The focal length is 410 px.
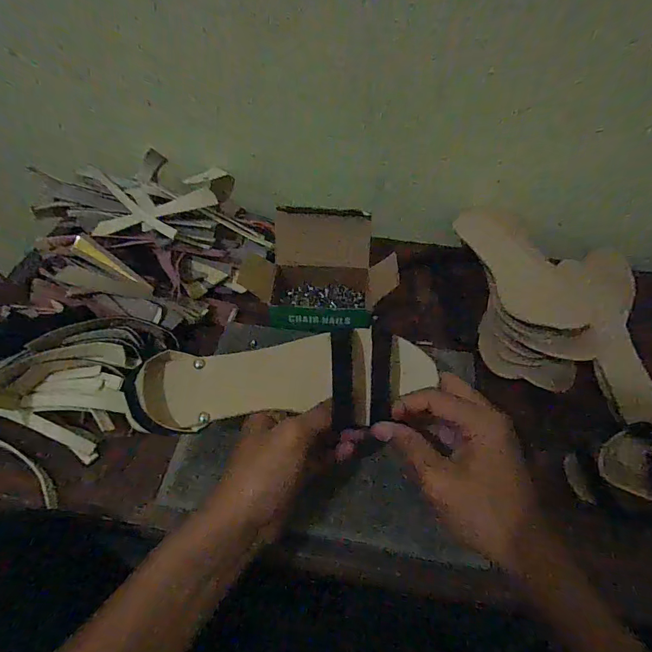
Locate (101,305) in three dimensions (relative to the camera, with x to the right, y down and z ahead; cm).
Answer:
(-26.2, -2.4, 47.4)

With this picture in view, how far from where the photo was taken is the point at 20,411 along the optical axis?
38.6 centimetres

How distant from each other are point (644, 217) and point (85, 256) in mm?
698

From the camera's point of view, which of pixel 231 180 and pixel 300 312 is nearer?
pixel 300 312

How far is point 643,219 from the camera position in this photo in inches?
20.06

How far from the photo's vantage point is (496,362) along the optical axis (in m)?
0.442

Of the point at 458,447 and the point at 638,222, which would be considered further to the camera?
the point at 638,222

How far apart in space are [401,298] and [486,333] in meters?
0.134

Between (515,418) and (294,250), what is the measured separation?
31.7cm

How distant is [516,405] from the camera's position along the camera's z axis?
43.0 centimetres

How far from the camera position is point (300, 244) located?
50.9 cm

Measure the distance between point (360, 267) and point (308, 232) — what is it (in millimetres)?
79

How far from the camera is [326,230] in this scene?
0.506 meters

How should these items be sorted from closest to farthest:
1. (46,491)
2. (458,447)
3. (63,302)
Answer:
(458,447), (46,491), (63,302)

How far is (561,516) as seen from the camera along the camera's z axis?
0.375 m

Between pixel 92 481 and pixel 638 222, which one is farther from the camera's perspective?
pixel 638 222

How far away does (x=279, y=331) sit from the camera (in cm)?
47.7

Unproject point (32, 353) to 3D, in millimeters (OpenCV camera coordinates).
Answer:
(-289, 27, 400)

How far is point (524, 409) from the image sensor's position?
16.74 inches

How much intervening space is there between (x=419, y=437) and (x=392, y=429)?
20mm

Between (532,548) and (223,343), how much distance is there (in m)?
0.362

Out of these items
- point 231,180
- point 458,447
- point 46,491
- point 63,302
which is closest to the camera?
point 458,447

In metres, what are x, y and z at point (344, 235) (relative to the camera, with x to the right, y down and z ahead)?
(0.023, -0.113, 0.508)
